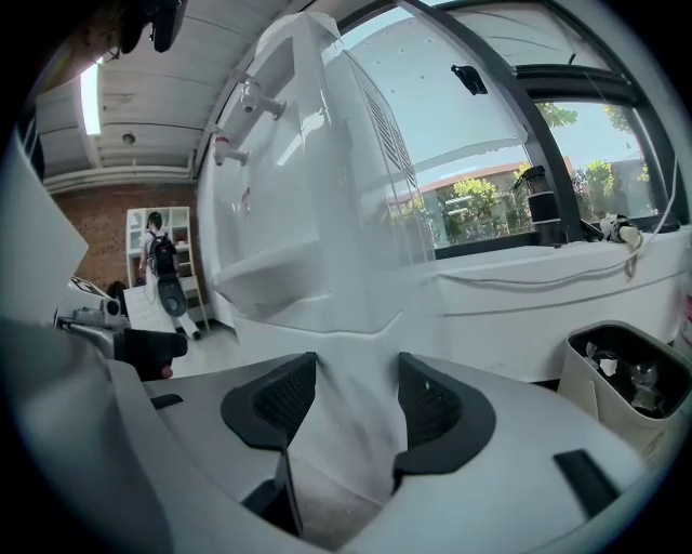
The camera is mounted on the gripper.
Q1. how far between the point at (x=362, y=241) and the point at (x=431, y=148)
[cm] Reply in plain English.
A1. Around 76.1 cm.

Q2. I want to know how far the point at (x=501, y=334) is from the camera. [cm] Reply in plain English.
A2. Roughly 26.2 cm.

Q3. The point at (x=431, y=148) — depth, in cm? Reply in plain English.
A3. Its depth is about 54.3 cm.

Q4. Distance between the point at (x=501, y=334) and the point at (x=238, y=238) please
[cm] Reply in plain English.
A4. Best guess: 53.1 cm.

Q5. From the camera's viewpoint, is the point at (x=353, y=136) closer in than the point at (x=292, y=392)?
A5. no

